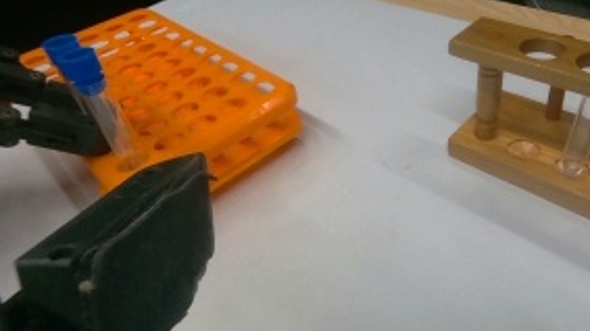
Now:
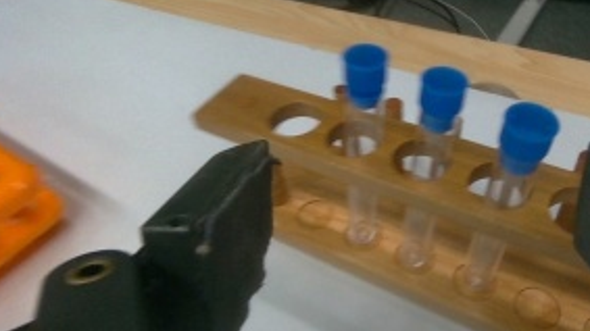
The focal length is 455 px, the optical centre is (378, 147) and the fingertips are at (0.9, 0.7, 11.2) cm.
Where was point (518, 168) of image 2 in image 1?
out of view
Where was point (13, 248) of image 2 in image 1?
[269, 148]
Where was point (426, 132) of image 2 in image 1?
out of view
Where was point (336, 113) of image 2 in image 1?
[578, 46]
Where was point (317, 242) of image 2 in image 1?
[528, 169]
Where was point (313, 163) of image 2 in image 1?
[569, 79]
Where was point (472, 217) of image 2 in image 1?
out of view
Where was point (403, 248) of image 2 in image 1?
out of view
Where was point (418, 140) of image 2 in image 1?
out of view
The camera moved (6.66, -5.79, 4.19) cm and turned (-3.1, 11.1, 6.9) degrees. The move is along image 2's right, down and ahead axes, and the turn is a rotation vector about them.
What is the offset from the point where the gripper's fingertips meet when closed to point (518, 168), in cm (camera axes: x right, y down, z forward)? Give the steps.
In image 1: out of view, so can't triangulate
Estimated depth: about 14.1 cm
Right of the camera = (x - centre x) * depth / focal length = (518 - 378) * 14.1 / 455 = 4.3 cm
Down from the camera = (y - centre y) * depth / focal length = (168 - 147) * 14.1 / 455 = 0.7 cm
From the fingertips = (right, down, depth) - fingertips = (4.3, 0.7, 14.1) - (0.9, 0.7, 11.2) = (3.4, 0.0, 2.9) cm
Would the fingertips close on that exact spot? no
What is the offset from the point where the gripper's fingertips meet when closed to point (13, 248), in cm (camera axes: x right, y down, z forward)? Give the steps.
In image 1: (269, 148)
Lens distortion: small
Without the rotation = (269, 148) rotated by (3.1, -11.1, -6.9) degrees = (170, 142)
Disparity in x = 170 - 13 = 157 px
Pixels from centre = 170 - 378 = -208 px
Depth = (focal length * move right - pixels from centre * move ahead) / disparity = (455 * 6.66 - (-208) * 4.19) / 157 = (3030.3 - (-871.52)) / 157 = 3901.82 / 157 = 24.9 cm
Right of the camera: about -20.2 cm
Down from the camera: about 5.6 cm
From the fingertips = (right, down, depth) - fingertips = (-20.2, 5.6, 24.9) - (0.9, 0.7, 11.2) = (-21.1, 4.9, 13.7) cm
Would the fingertips close on that exact spot? no
